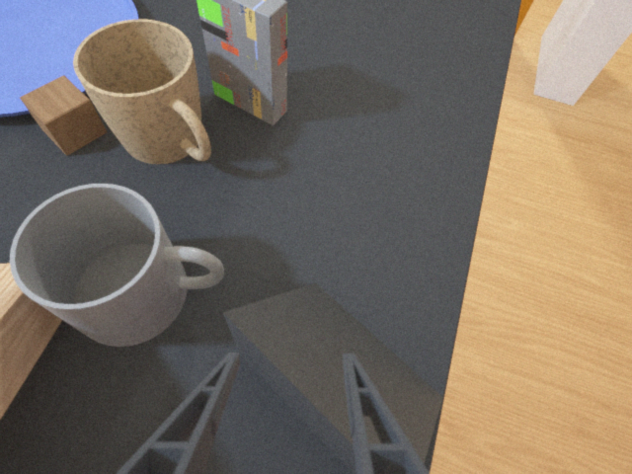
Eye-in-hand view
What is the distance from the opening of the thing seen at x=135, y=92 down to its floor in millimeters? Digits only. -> 90
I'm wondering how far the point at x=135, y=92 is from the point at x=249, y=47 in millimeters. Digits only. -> 131
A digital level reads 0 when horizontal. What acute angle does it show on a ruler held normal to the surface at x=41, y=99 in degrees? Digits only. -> 90
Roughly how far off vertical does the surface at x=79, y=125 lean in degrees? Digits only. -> 0
